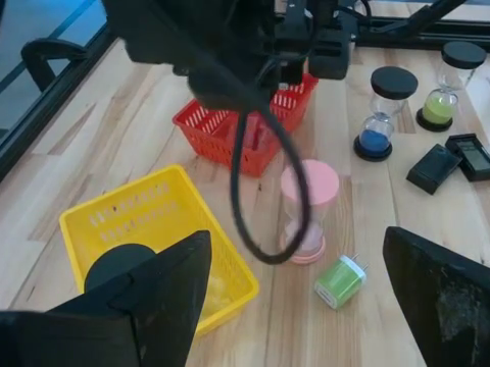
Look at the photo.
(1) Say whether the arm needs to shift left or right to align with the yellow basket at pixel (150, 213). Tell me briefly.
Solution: Left, as far as I can tell.
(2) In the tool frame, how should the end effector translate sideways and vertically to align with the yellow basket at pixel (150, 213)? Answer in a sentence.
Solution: It's 5.2 inches to the left and 3.2 inches down in the gripper's frame.
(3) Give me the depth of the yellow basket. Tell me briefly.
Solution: Looks like 12.9 inches.
